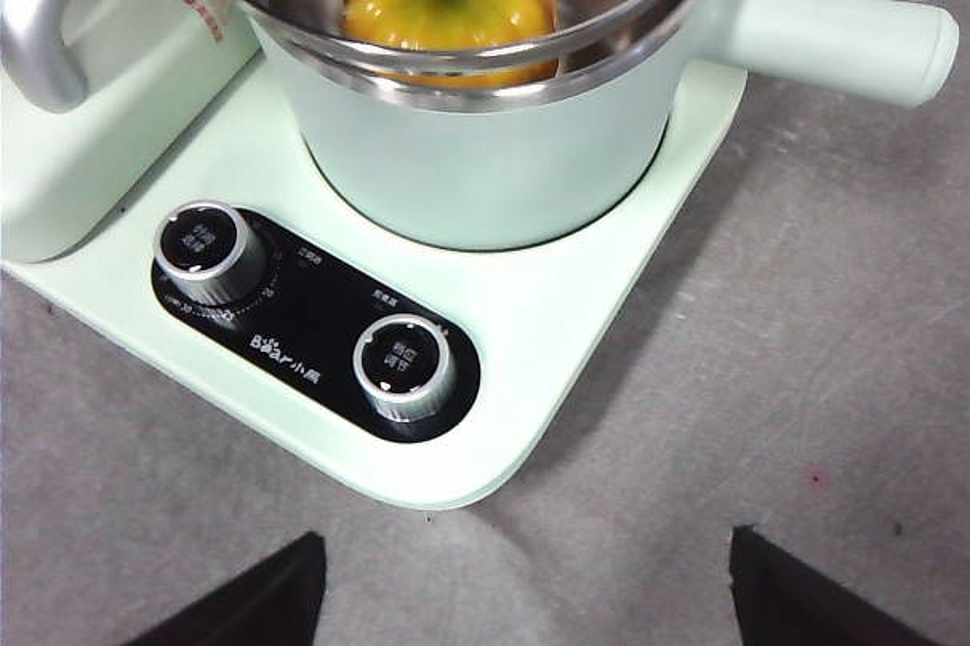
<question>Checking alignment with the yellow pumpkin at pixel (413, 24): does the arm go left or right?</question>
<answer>left</answer>
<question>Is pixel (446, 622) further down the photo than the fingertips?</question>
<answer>yes</answer>
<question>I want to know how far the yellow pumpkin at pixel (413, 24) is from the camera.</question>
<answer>approximately 25.5 centimetres</answer>
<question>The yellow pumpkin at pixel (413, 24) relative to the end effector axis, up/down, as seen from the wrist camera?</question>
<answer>up 9.7 centimetres</answer>
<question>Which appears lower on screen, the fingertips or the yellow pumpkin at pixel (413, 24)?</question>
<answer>the fingertips</answer>
